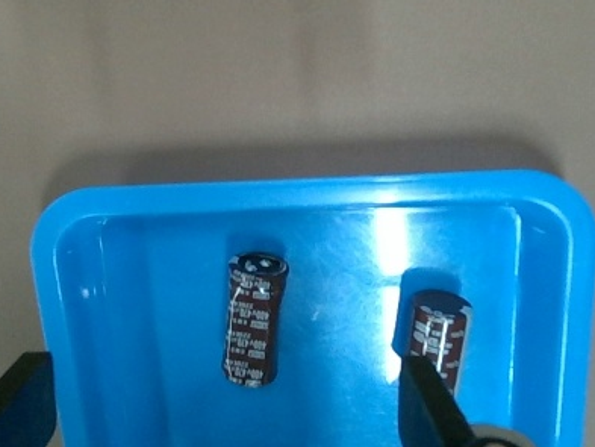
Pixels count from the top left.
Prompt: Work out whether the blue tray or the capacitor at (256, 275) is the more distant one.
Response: The blue tray.

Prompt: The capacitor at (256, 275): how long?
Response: I'd say 0.07 m.

